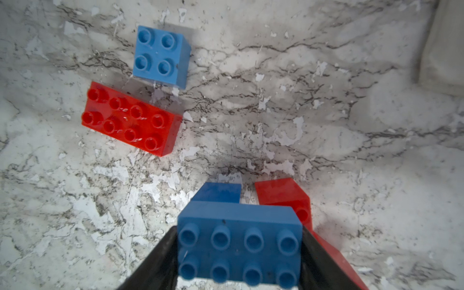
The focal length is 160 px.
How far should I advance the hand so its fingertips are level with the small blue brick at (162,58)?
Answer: The forward offset of the small blue brick at (162,58) from the gripper's fingertips along the approach axis is 6.3cm.
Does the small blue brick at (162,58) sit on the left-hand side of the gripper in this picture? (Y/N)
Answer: Y
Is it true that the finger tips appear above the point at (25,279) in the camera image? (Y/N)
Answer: Y.
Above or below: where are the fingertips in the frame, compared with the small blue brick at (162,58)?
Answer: The fingertips appear below the small blue brick at (162,58) in the frame.
